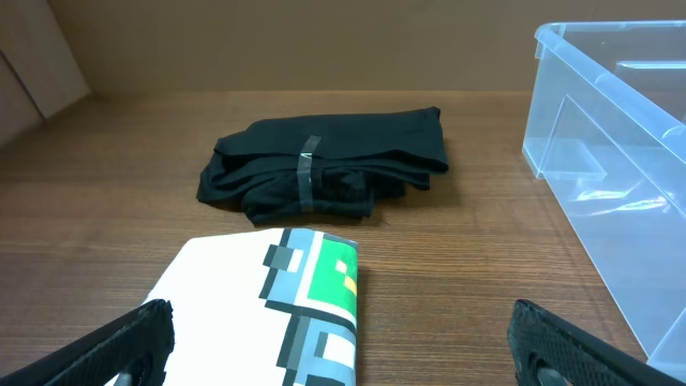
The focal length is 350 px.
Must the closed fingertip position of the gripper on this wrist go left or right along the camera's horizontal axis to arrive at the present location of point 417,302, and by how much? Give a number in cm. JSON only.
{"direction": "right", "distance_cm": 5.6}

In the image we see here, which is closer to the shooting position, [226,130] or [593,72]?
[593,72]

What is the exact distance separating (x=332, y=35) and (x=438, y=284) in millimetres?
419

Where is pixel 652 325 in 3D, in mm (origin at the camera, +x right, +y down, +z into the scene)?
(193, 82, 216)

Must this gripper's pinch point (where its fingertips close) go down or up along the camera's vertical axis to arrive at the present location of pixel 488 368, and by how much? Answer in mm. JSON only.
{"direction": "down", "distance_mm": 78}

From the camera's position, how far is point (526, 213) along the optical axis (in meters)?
0.332

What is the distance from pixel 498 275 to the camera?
0.910 feet

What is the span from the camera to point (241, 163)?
1.161 feet

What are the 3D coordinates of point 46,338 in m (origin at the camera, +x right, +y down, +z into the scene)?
(-0.217, 0.105, 0.251)

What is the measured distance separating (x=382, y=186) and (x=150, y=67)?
0.498 meters

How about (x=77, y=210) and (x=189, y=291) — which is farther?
(x=77, y=210)

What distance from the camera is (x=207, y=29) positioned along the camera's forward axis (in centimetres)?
54.6

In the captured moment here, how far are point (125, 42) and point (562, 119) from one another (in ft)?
2.114

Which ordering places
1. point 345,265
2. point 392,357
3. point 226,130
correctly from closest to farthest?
point 392,357
point 345,265
point 226,130

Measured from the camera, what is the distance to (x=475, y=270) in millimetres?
282

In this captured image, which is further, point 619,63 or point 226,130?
point 226,130

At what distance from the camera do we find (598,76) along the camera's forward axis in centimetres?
24.8

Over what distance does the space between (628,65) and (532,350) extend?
0.417 m

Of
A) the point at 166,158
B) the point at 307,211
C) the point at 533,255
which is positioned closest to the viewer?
the point at 533,255

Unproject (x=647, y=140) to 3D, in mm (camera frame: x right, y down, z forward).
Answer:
(183, -32, 207)

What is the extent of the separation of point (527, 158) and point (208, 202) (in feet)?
1.178

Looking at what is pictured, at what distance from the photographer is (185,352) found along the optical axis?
198mm

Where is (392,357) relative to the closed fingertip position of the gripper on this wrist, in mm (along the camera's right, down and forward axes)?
(33, 75, 135)

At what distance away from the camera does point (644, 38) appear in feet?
1.144

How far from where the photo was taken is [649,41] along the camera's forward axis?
1.149 ft

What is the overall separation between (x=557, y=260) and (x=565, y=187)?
0.078 metres

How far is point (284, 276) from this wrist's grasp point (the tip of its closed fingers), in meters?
0.153
